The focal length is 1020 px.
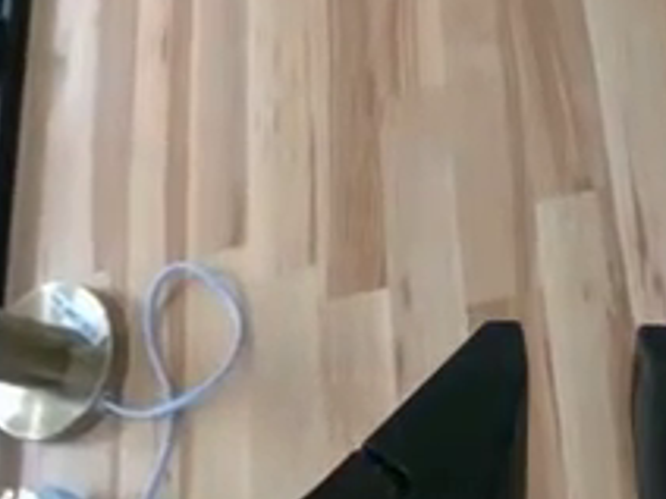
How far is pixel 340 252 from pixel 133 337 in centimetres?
14.6

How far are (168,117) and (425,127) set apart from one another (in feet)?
0.627

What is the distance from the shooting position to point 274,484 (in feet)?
1.876

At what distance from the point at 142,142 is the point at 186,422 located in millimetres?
197

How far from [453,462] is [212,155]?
1.985ft

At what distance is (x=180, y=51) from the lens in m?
0.712

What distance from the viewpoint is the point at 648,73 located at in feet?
1.770

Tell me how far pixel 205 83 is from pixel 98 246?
12.7 centimetres

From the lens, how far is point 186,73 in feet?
2.304

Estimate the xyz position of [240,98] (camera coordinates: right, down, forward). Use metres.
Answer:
(-0.058, -0.098, 0.673)

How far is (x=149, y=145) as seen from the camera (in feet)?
2.284

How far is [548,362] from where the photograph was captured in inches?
20.38

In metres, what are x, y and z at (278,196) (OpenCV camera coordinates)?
(-0.032, -0.033, 0.633)

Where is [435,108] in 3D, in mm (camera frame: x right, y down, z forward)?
(61, -84, 599)

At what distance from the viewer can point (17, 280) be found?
0.713m

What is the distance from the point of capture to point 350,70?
0.638m

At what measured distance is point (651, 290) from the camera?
1.649 feet

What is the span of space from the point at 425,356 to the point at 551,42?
0.194 m
